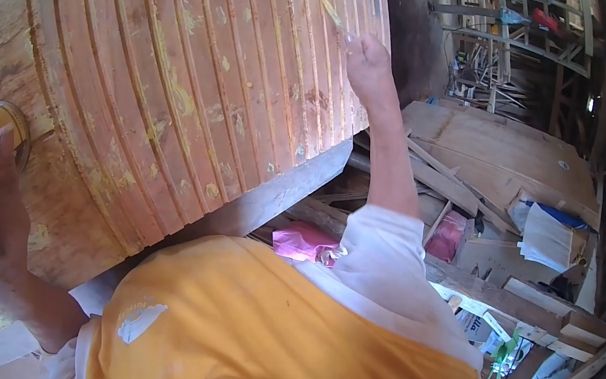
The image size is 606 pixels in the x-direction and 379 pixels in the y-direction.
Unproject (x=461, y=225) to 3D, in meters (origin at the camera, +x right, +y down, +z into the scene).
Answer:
(0.877, 0.201, 1.176)

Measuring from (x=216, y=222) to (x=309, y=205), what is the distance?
825 mm

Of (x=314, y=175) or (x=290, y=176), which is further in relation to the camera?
(x=314, y=175)

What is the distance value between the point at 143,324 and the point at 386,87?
1.292 ft

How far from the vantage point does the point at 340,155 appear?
65.0 cm

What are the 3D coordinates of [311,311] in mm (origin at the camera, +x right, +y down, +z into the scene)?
(10, 113, 216)

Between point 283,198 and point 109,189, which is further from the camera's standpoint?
point 283,198

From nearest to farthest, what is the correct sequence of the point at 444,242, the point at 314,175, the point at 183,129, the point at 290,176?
the point at 183,129
the point at 290,176
the point at 314,175
the point at 444,242

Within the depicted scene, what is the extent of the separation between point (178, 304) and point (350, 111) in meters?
0.426

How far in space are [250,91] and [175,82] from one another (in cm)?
10.0

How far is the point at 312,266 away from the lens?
291 mm

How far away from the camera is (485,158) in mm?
1370

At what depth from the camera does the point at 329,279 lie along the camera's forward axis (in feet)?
0.855

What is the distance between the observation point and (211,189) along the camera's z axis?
318mm

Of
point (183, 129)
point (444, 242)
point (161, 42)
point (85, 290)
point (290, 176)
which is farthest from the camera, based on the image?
point (444, 242)

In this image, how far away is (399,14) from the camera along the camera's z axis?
1798mm

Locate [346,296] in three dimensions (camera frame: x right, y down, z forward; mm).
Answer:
(45, 106, 233)

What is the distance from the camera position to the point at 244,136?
321 mm

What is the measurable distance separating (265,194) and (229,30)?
337mm

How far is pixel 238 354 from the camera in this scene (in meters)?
0.162

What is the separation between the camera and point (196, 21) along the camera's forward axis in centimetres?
21.2

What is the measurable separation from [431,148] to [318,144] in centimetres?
146.7

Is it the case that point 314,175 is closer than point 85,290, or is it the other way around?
point 85,290
